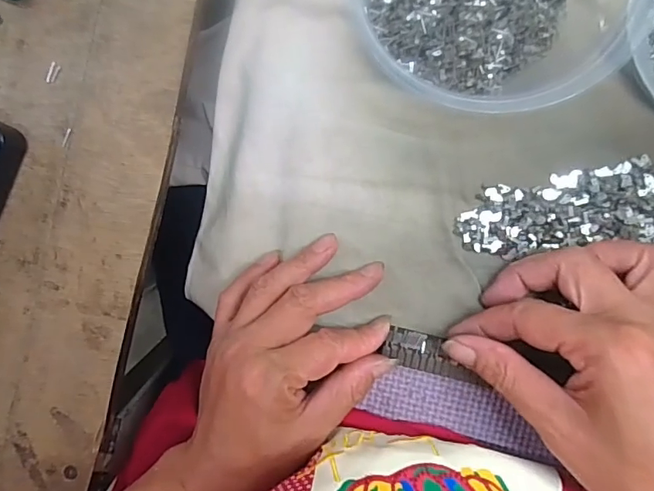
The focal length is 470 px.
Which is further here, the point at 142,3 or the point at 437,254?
the point at 437,254

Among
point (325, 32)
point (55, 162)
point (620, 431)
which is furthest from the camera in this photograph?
point (325, 32)

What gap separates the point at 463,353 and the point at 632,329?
6.8 cm

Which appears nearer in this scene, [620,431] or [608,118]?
[620,431]

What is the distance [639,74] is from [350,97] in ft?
0.470

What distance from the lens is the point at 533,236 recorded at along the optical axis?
0.882 ft

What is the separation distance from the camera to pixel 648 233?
0.860 feet

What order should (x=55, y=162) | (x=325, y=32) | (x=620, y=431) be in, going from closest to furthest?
(x=620, y=431)
(x=55, y=162)
(x=325, y=32)

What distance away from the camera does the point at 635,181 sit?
26.8 cm

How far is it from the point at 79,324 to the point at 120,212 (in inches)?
2.58

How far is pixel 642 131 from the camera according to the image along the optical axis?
266 mm

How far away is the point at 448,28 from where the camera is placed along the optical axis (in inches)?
9.46

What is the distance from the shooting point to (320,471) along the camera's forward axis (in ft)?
0.708

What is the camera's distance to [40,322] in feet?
0.789

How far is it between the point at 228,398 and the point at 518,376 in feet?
0.439

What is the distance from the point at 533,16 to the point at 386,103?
0.275 feet

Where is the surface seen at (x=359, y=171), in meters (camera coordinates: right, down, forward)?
(0.016, -0.043, 0.265)

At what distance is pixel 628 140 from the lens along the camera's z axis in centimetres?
26.8

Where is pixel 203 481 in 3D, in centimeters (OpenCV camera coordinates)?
(-6.3, 11.6, 23.7)

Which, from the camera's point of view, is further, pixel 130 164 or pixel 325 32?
pixel 325 32

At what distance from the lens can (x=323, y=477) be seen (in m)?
0.212

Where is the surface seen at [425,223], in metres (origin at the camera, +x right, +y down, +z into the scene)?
(0.052, -0.014, 0.270)

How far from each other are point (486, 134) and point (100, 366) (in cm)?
24.5
